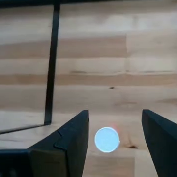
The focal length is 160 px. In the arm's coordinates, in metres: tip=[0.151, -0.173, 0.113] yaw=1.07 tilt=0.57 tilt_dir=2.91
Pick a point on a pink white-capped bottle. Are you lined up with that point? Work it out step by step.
Pink white-capped bottle: pixel (107, 140)
Going straight down, the gripper lands at: (124, 117)
Error right in the picture ≈ -0.018 m
Error up in the picture ≈ -0.026 m
Picture right, in the arm's axes = (cos(yaw), sin(yaw)) = (cos(1.07), sin(1.07)) = (0.480, 0.877)
Picture up, in the arm's axes = (-sin(yaw), cos(yaw)) = (-0.877, 0.480)
Move = error right * picture right + error up * picture up = -0.018 * (0.480, 0.877) + (-0.026) * (-0.877, 0.480) = (0.014, -0.028) m
Goal = tip + move = (0.151, -0.173) + (0.014, -0.028) = (0.165, -0.201) m
Length of the move = sqrt(0.014^2 + (-0.028)^2) = 0.031 m
Lined up (within 0.02 m)? 0.031 >= 0.02, so no
